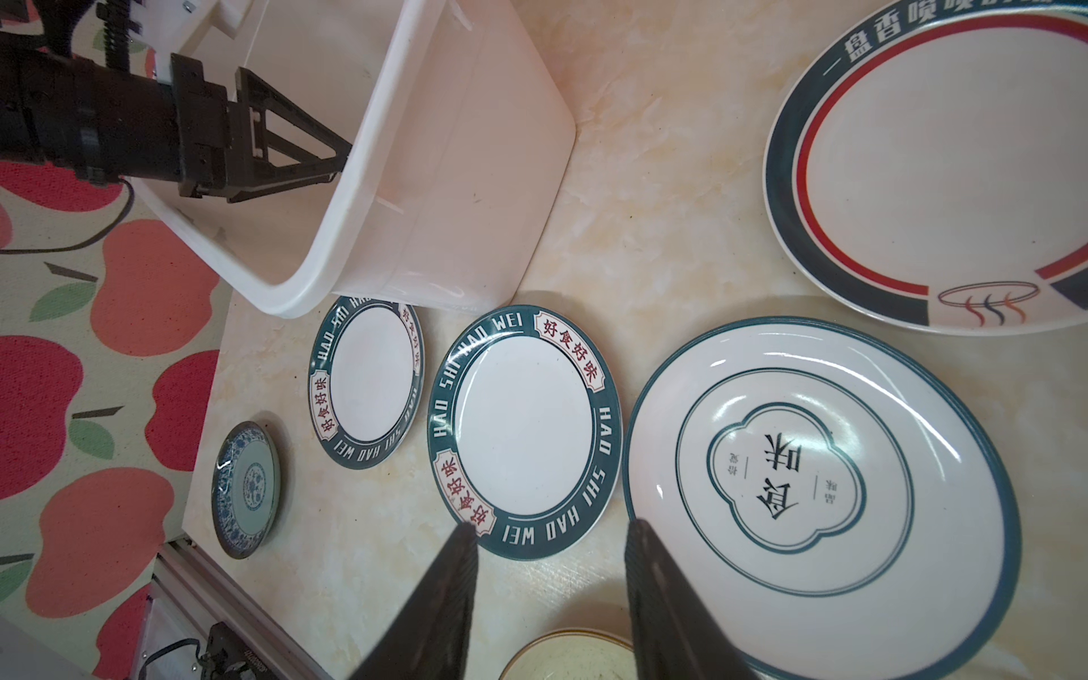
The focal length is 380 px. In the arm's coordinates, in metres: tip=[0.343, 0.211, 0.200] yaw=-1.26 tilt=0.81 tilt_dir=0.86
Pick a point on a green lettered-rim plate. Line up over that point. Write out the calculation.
Green lettered-rim plate: at (523, 429)
Where the gripper would land: (680, 456)
Gap right in the picture: about -0.124 m
Gap up in the picture: about 0.014 m
Picture right, in the arm's axes = (cos(yaw), sin(yaw)) = (cos(-1.26), sin(-1.26)) = (0.306, -0.952)
Picture up, in the arm's axes = (-sin(yaw), cos(yaw)) = (0.952, 0.306)
Move = gap right * picture right + gap up * picture up = -0.124 * (0.306, -0.952) + 0.014 * (0.952, 0.306) = (-0.025, 0.122) m
New position = tip + move = (0.343, 0.211) + (-0.025, 0.122) = (0.318, 0.333) m
Distance to move = sqrt((-0.025)^2 + 0.122^2) = 0.125 m
Lined up to begin with (within 0.02 m)? 0.125 >= 0.02, so no
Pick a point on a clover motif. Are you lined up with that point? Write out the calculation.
Clover motif: at (819, 489)
Where the gripper would land: (680, 456)
Gap right in the picture: about 0.074 m
Gap up in the picture: about -0.013 m
Picture right, in the arm's axes = (cos(yaw), sin(yaw)) = (cos(-1.26), sin(-1.26)) = (0.306, -0.952)
Picture up, in the arm's axes = (-sin(yaw), cos(yaw)) = (0.952, 0.306)
Move = gap right * picture right + gap up * picture up = 0.074 * (0.306, -0.952) + (-0.013) * (0.952, 0.306) = (0.010, -0.074) m
New position = tip + move = (0.343, 0.211) + (0.010, -0.074) = (0.353, 0.137) m
Distance to move = sqrt(0.010^2 + (-0.074)^2) = 0.075 m
Lined up (within 0.02 m)? 0.075 >= 0.02, so no
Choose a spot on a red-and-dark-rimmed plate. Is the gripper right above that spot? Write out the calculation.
Red-and-dark-rimmed plate: at (941, 165)
Where the gripper would land: (680, 456)
Gap right in the picture: about 0.152 m
Gap up in the picture: about 0.153 m
Picture right, in the arm's axes = (cos(yaw), sin(yaw)) = (cos(-1.26), sin(-1.26)) = (0.306, -0.952)
Picture up, in the arm's axes = (-sin(yaw), cos(yaw)) = (0.952, 0.306)
Move = gap right * picture right + gap up * picture up = 0.152 * (0.306, -0.952) + 0.153 * (0.952, 0.306) = (0.192, -0.098) m
New position = tip + move = (0.343, 0.211) + (0.192, -0.098) = (0.535, 0.113) m
Distance to move = sqrt(0.192^2 + (-0.098)^2) = 0.216 m
Lined up (within 0.02 m)? 0.216 >= 0.02, so no
